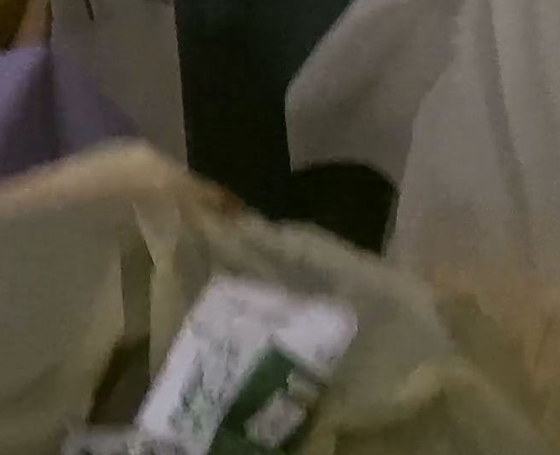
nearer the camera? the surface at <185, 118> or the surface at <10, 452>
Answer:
The surface at <10, 452>
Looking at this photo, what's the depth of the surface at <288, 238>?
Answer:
21.6 centimetres
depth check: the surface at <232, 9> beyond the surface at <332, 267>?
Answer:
Yes
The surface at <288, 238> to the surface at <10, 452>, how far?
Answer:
13.5 centimetres
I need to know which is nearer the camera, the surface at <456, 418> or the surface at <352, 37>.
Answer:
The surface at <456, 418>
